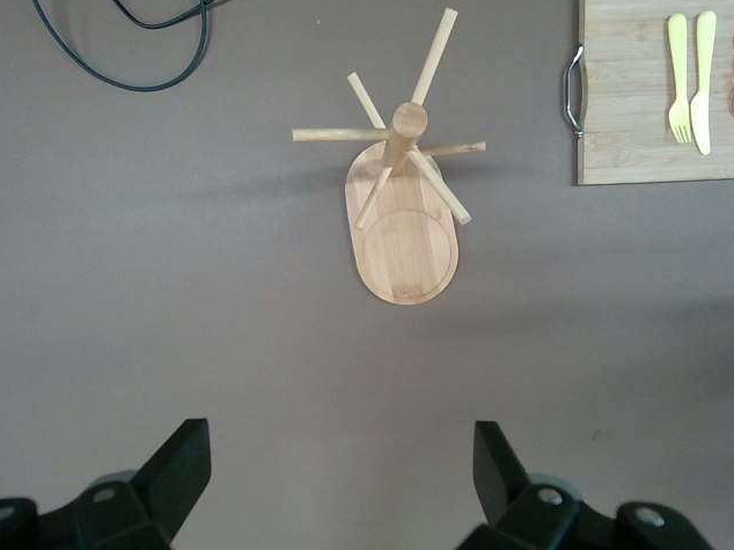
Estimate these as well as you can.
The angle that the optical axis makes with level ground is 83°.
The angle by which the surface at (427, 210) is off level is 2°.
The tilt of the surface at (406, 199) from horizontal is 1°.
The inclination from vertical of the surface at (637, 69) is 89°.
